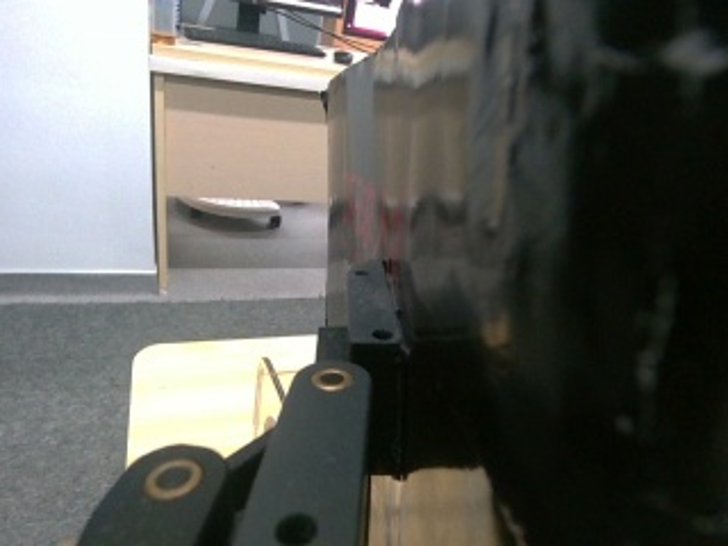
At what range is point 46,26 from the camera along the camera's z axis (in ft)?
3.733

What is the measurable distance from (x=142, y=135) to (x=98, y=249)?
0.378m

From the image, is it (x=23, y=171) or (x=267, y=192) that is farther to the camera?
(x=267, y=192)

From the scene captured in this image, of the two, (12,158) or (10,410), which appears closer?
(10,410)

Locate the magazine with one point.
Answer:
(574,283)

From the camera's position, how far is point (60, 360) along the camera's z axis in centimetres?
125.3

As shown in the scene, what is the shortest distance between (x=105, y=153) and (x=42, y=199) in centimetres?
22.1

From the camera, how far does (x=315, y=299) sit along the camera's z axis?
169.1cm

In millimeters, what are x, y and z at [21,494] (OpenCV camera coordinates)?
(-666, 431, 930)

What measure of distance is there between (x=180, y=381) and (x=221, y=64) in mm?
1108

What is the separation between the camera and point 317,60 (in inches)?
61.09

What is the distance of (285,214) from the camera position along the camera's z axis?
2.232 meters

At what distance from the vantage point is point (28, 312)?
1386 millimetres

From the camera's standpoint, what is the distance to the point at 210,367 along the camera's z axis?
18.09 inches

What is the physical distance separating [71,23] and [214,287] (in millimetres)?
838

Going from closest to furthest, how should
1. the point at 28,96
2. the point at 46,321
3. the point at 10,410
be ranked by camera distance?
the point at 10,410 < the point at 28,96 < the point at 46,321

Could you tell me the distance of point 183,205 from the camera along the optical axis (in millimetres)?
2137

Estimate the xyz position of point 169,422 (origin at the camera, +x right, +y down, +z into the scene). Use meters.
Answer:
(-0.159, 0.121, 0.396)
